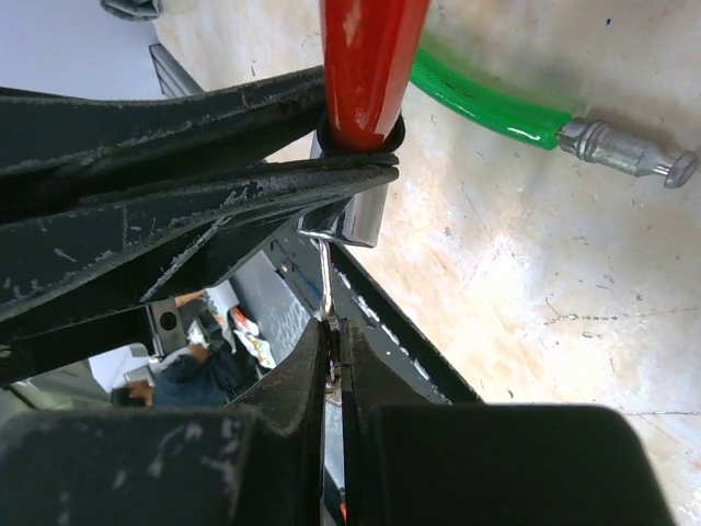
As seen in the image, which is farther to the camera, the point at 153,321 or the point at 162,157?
the point at 153,321

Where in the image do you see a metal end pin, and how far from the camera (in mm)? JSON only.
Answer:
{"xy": [620, 151], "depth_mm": 110}

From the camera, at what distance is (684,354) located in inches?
4.99

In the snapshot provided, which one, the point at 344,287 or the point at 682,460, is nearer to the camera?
the point at 682,460

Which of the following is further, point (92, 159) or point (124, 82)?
point (124, 82)

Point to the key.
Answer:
(325, 279)

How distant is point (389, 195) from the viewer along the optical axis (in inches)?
9.18

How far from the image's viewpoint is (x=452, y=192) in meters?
0.19

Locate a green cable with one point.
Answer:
(481, 99)

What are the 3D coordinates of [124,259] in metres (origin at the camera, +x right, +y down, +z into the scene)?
(-0.044, -0.001, 0.082)

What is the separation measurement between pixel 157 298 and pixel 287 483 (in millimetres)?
92

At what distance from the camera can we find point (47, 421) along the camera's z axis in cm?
3.4

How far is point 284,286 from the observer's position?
500mm

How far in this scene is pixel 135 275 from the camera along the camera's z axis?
0.12 metres

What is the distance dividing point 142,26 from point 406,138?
23.91 inches

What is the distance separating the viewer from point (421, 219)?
0.709 feet

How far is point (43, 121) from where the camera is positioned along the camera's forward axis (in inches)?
3.06

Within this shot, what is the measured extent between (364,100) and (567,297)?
12.4 cm

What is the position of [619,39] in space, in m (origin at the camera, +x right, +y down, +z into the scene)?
(0.068, -0.057, 0.107)

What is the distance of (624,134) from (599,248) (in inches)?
1.57
